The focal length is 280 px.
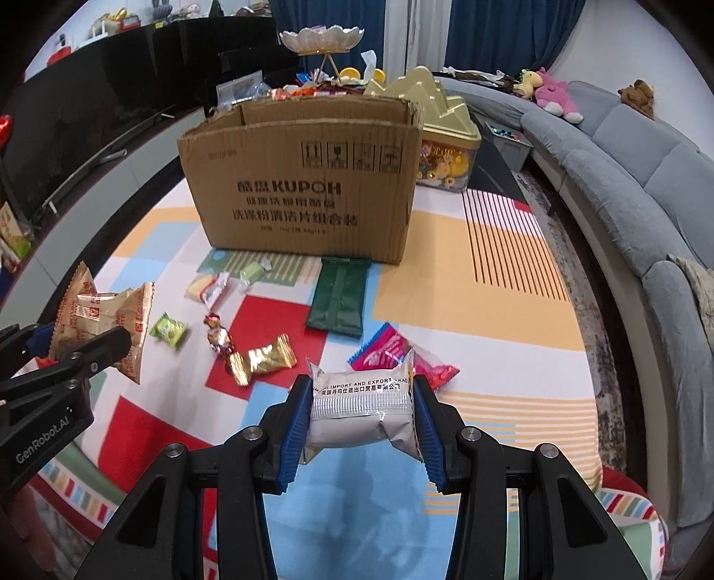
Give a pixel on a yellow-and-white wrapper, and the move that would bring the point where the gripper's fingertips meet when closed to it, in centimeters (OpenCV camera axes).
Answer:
[208,288], offset (-16.3, -5.6, 12.9)

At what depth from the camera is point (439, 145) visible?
0.34 m

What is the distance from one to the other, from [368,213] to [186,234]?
11.02 inches

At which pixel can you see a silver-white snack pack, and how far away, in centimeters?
(362, 411), 9.8 centimeters

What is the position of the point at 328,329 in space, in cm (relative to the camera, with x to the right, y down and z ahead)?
(-2.9, 2.0, 24.2)

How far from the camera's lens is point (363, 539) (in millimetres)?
143

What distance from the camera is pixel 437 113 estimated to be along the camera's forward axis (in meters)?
0.31

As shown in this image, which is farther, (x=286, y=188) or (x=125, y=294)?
(x=286, y=188)

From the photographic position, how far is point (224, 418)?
0.19 meters

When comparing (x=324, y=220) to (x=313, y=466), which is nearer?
(x=313, y=466)

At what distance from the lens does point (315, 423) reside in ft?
0.32

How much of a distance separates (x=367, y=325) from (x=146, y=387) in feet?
0.76

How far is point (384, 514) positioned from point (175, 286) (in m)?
0.32

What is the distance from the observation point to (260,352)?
218 millimetres

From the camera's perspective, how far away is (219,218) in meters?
0.26

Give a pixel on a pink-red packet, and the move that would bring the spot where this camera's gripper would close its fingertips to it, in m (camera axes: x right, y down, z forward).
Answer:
(393, 357), offset (0.022, 0.000, 0.068)

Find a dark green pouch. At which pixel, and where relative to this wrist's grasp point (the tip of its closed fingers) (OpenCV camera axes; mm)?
[339, 297], offset (-21, -46, 129)

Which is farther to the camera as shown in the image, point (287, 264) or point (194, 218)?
point (194, 218)

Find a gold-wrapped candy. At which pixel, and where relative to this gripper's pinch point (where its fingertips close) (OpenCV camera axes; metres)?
(263, 362), offset (-0.082, 0.009, 0.086)

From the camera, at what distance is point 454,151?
1.127ft

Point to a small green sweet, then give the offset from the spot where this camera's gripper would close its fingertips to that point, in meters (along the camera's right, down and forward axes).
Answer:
(168, 330), offset (-0.193, -0.013, 0.097)

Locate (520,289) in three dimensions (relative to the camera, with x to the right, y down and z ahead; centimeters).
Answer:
(18.7, -2.1, 28.3)

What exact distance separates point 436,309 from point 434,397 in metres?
0.18
